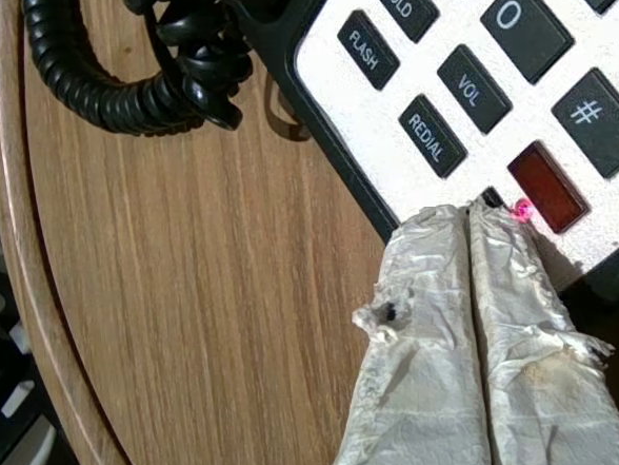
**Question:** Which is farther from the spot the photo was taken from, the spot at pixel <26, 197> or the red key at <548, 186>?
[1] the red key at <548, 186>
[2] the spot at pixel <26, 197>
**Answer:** 2

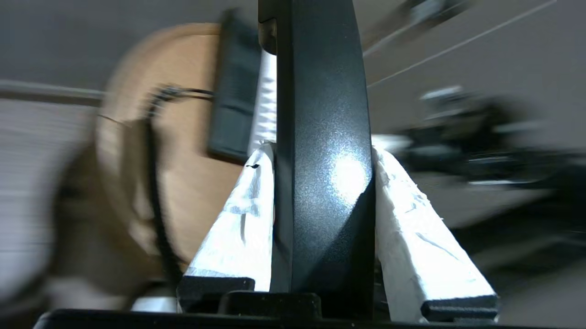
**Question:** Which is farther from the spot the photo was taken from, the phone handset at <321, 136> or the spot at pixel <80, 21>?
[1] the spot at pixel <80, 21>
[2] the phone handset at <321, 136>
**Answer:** 1

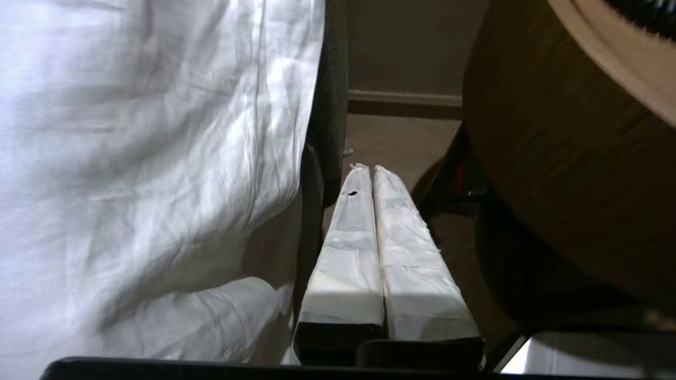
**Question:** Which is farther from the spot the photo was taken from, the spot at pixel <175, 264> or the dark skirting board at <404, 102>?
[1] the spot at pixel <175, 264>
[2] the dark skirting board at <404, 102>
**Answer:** 2

